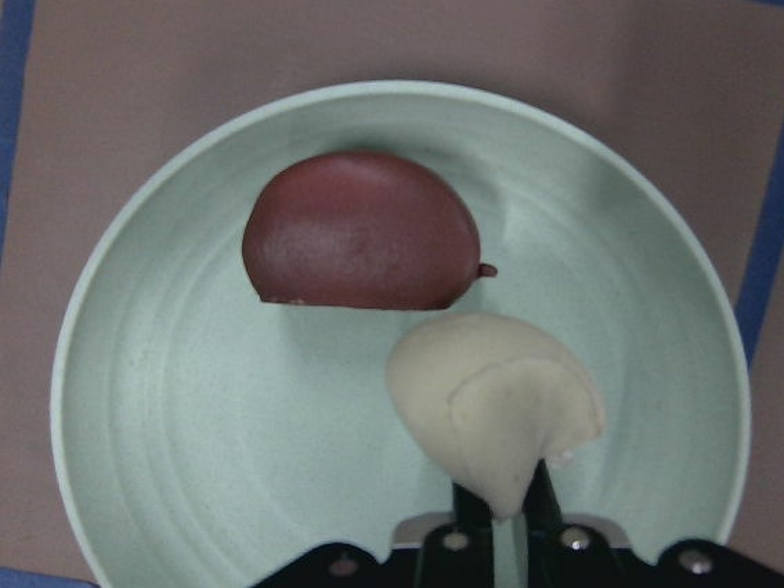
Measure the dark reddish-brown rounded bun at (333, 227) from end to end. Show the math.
True size ≈ 6.0 cm
Endpoints: (247, 223), (477, 235)
Size in the image = √((477 - 247)² + (235 - 223)²) = 230 px
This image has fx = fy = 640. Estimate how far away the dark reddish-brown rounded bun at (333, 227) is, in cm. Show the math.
Distance from the camera = focal length · true size / size in the image = 640 · 6.0 / 230 = 16.7 cm
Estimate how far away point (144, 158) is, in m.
0.20
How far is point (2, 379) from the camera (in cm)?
20.8
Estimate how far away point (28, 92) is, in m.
0.20
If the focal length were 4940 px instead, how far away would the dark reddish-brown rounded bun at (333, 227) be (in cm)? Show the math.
Distance from the camera = focal length · true size / size in the image = 4940 · 6.0 / 230 = 128.9 cm
